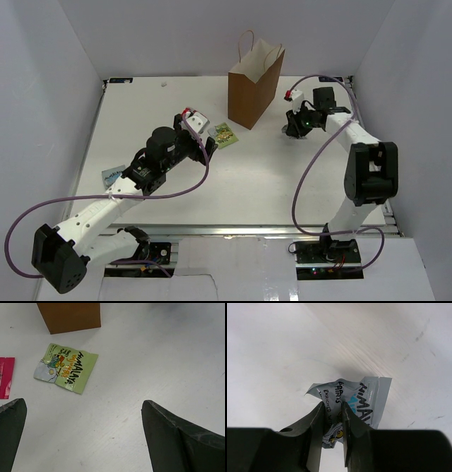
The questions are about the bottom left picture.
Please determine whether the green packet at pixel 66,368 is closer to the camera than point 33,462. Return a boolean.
false

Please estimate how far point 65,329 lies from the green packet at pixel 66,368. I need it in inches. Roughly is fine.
4

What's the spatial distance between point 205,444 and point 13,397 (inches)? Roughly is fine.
15

